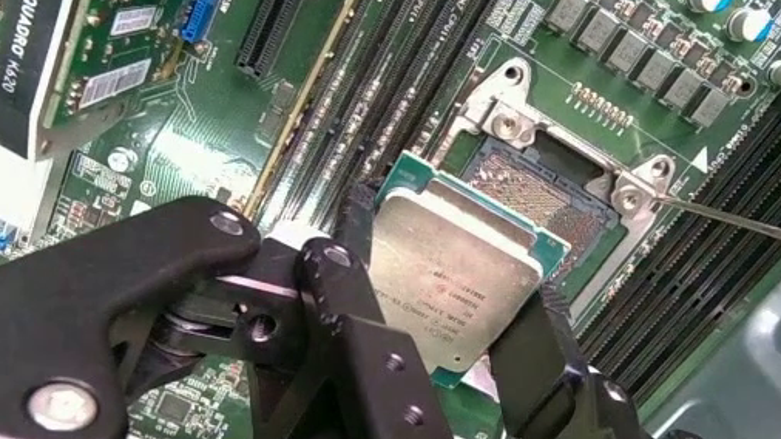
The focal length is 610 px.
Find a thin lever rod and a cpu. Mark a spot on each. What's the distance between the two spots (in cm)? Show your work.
Thin lever rod: pixel (760, 229), depth ≈ 15.0 cm
Cpu: pixel (459, 272), depth ≈ 14.7 cm
Gap across the image ≈ 7.5 cm
Depth gap = 15.0 - 14.7 = 0.3 cm
Total distance = √(gap across the image² + depth gap²) = √(7.5² + 0.3²) = 7.5 cm
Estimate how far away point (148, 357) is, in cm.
10.0
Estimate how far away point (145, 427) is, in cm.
24.3
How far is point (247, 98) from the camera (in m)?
0.183
